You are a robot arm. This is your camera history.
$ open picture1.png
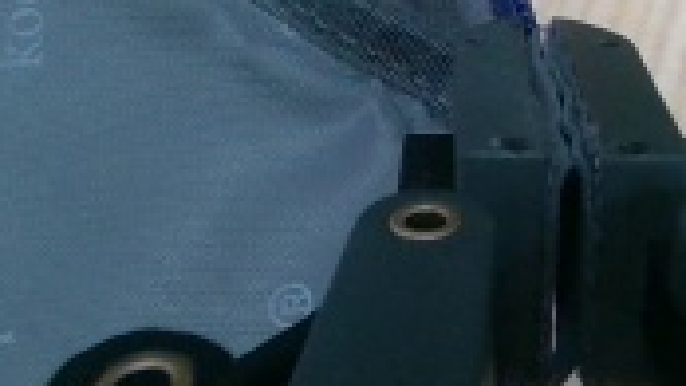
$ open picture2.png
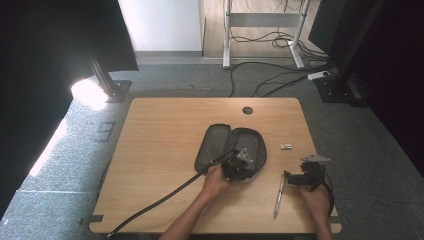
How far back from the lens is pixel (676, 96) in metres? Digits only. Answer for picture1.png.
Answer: 0.15
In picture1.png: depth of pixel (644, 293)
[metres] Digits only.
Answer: 0.08
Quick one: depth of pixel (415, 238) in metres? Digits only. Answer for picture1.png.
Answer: 0.07
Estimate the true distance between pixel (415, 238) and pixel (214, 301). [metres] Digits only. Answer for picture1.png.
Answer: 0.06
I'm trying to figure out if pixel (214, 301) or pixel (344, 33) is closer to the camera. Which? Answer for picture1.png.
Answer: pixel (214, 301)
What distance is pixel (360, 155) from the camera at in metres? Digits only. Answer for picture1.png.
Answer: 0.14
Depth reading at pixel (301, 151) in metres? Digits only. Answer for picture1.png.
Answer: 0.14
